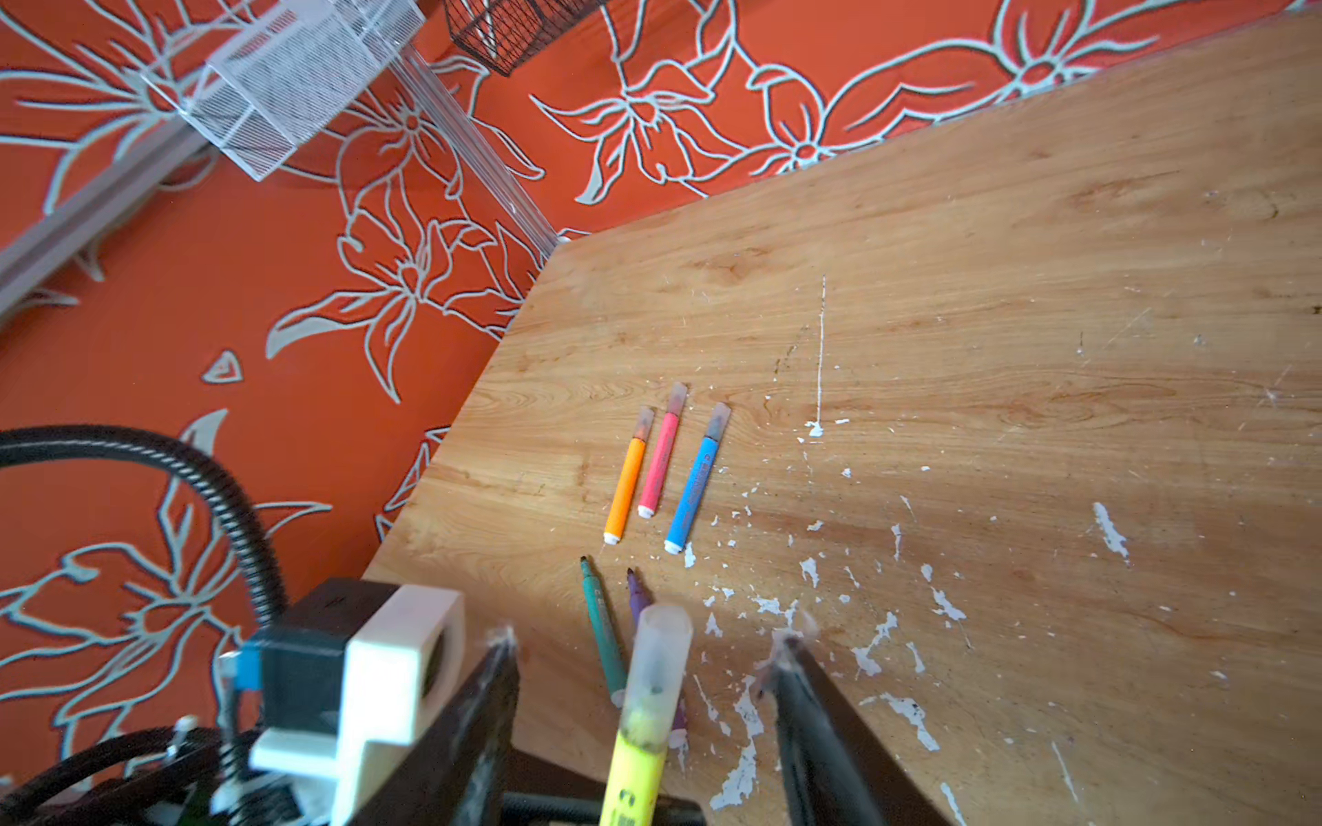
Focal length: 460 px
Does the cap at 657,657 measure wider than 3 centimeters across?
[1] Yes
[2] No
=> 2
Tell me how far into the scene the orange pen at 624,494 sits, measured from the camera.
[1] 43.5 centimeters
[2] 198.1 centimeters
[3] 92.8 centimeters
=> 1
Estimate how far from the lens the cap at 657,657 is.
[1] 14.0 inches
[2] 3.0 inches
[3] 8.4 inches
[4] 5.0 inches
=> 4
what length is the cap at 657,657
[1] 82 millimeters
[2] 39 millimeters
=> 2
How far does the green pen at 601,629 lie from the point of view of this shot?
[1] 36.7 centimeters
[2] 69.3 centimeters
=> 1
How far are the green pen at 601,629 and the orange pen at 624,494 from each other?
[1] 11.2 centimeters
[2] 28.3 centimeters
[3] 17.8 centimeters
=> 1
